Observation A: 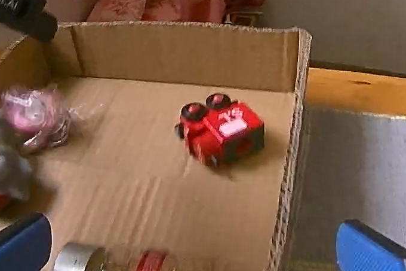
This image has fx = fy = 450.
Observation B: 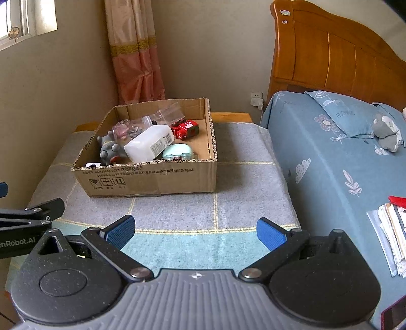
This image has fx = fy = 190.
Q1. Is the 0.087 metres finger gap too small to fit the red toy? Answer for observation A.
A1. No.

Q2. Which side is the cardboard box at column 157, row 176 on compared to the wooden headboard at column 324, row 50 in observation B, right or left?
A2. Left.

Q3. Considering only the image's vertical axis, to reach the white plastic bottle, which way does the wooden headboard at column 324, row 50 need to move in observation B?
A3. Down.

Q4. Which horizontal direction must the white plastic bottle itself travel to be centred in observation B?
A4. Right.

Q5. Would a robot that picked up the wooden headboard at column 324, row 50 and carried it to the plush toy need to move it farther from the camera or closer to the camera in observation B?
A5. Closer.

